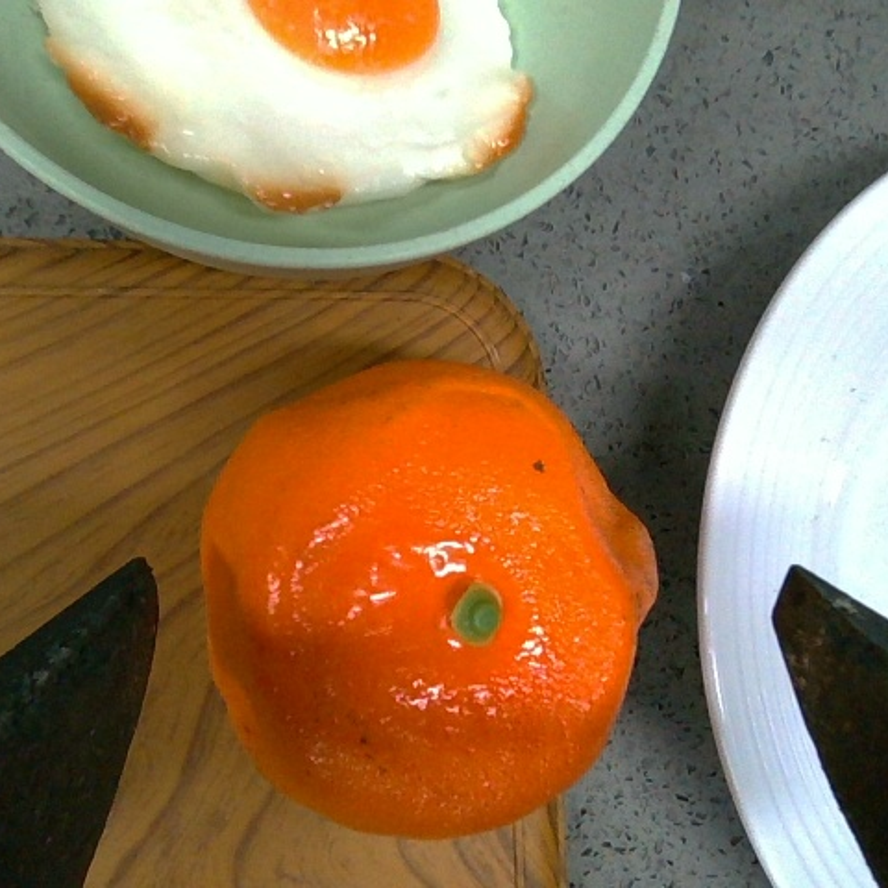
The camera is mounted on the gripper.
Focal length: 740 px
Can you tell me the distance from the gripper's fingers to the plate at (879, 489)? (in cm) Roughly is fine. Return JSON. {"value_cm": 14}
